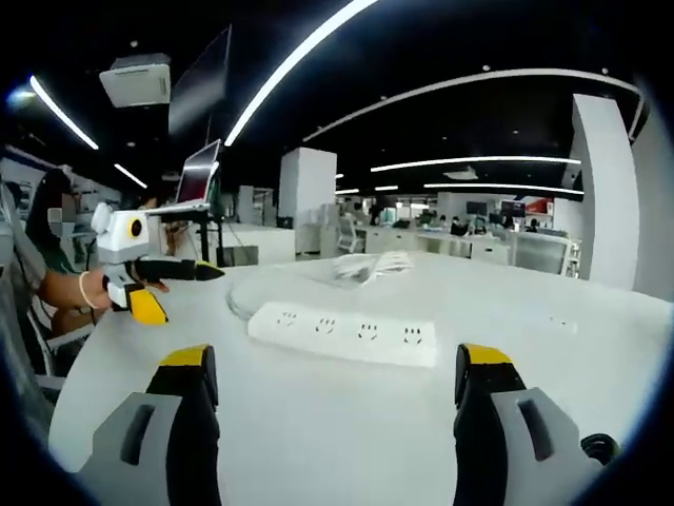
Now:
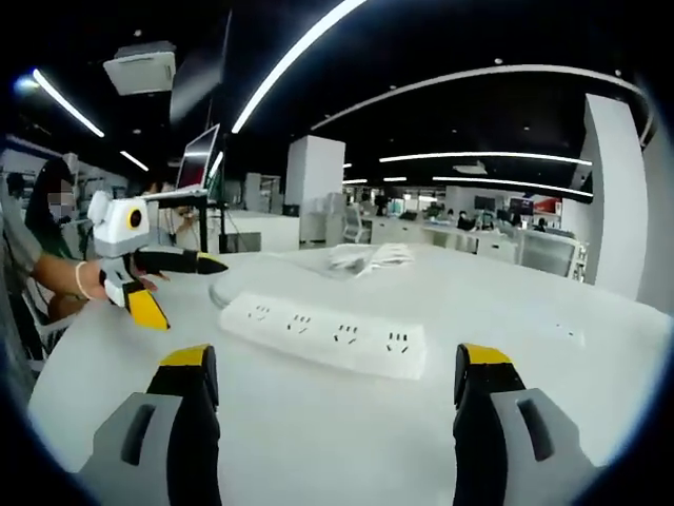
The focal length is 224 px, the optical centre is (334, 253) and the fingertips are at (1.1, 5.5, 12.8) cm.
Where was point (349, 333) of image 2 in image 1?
[361, 336]
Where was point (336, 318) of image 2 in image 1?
[348, 324]
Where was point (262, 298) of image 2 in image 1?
[285, 307]
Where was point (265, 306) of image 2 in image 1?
[289, 313]
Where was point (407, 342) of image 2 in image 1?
[420, 335]
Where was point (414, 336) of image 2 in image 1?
[426, 332]
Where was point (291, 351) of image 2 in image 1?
[306, 353]
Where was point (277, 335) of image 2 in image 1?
[299, 340]
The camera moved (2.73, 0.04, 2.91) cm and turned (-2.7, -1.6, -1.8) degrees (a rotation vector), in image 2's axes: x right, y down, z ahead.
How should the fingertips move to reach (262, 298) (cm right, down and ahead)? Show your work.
In image 1: (285, 307)
Lens distortion: too large to triangulate
Estimated depth ~ 23.3 cm
Right of the camera ~ -7.9 cm
Down from the camera ~ 5.0 cm
Offset = (right, down, depth) - fingertips = (-7.9, 5.0, 23.3) - (1.1, 5.5, 12.8) = (-9.0, -0.5, 10.5) cm
Between the fingers? no
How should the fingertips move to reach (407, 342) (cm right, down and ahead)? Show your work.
In image 1: (420, 335)
Lens distortion: too large to triangulate
Estimated depth ~ 17.1 cm
Right of the camera ~ 6.1 cm
Down from the camera ~ 7.4 cm
Offset = (right, down, depth) - fingertips = (6.1, 7.4, 17.1) - (1.1, 5.5, 12.8) = (5.0, 1.9, 4.3) cm
Between the fingers? no
